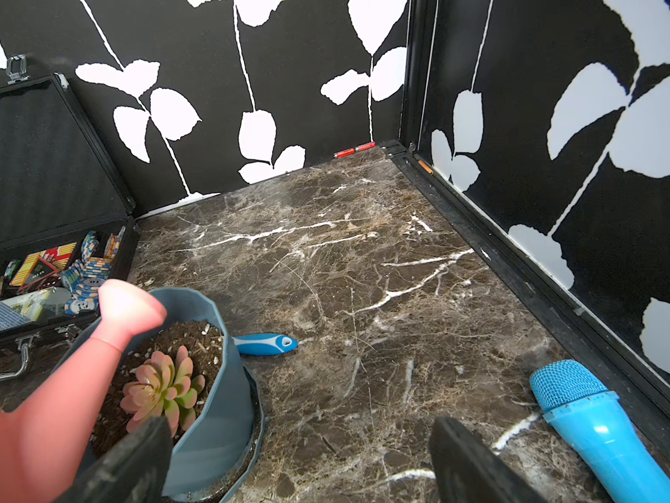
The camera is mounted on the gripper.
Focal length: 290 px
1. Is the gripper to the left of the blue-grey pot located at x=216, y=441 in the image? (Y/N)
N
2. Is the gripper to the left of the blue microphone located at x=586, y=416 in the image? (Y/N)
Y
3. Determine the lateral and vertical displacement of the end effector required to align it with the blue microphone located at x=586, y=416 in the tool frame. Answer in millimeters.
right 209 millimeters and down 96 millimeters
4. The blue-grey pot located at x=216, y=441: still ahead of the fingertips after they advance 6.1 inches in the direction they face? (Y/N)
N
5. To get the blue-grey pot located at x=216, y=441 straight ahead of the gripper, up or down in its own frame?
down
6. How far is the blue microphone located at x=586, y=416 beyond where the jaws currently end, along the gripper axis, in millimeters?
79 millimeters
